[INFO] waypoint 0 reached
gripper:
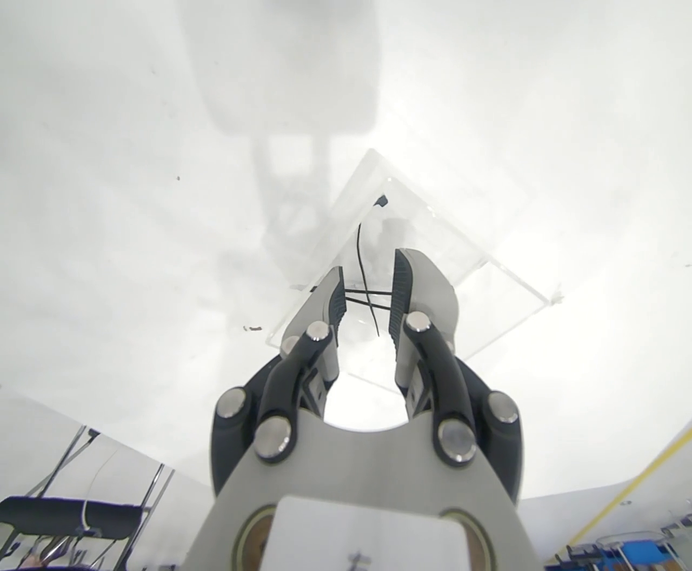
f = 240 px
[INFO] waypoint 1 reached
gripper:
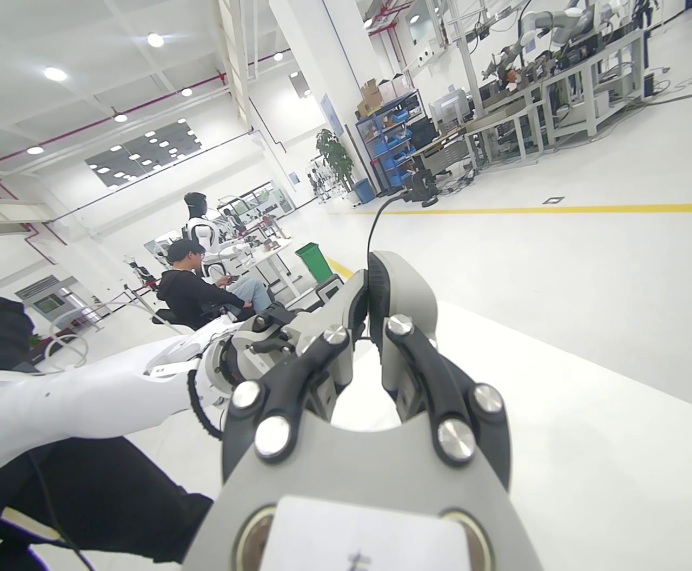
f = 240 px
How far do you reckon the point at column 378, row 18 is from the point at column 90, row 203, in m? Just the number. 7.161
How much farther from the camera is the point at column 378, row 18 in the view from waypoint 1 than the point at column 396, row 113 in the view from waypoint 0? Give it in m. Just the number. 5.287
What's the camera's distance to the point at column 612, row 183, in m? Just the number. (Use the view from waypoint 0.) 0.122
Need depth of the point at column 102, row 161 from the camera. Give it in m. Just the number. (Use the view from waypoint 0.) 0.107
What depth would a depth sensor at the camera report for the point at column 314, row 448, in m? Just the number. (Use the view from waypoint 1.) 0.059
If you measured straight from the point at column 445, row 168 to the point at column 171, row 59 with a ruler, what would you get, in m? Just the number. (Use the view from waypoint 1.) 5.325
